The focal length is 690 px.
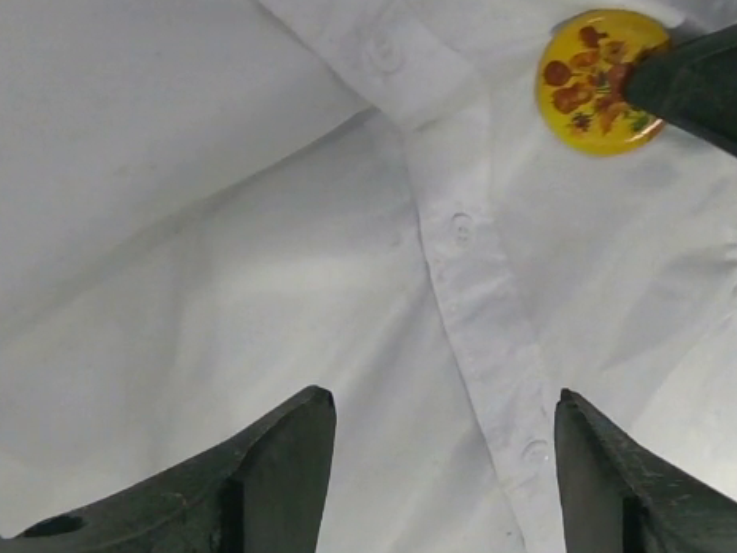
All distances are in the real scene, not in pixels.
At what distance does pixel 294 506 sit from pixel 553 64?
0.152 metres

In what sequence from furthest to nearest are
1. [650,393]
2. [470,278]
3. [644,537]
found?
1. [650,393]
2. [470,278]
3. [644,537]

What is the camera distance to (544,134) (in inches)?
8.52

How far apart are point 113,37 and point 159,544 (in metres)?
0.145

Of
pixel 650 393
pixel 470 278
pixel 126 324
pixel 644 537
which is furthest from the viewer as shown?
pixel 650 393

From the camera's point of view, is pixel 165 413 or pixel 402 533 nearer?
pixel 165 413

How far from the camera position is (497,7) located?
0.204m

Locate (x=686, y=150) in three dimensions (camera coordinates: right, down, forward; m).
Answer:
(0.108, -0.043, 0.222)

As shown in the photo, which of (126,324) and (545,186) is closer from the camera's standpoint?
(126,324)

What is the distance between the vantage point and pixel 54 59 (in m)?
0.179

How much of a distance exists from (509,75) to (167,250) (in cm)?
11.2

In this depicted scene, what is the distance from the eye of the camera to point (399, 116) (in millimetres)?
206

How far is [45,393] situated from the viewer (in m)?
0.191

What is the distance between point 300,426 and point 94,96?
0.355ft

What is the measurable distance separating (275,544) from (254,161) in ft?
0.387

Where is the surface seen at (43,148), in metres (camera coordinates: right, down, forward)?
(-0.078, -0.031, 0.182)

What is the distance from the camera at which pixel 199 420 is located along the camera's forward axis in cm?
20.7

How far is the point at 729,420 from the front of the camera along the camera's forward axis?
0.881 ft

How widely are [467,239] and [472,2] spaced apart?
7.0 centimetres

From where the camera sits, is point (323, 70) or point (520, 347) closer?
point (323, 70)

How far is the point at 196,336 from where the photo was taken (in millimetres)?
202

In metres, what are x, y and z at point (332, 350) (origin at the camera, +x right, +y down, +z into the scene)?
(-0.010, 0.023, 0.214)

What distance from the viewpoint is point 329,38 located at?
0.196 metres
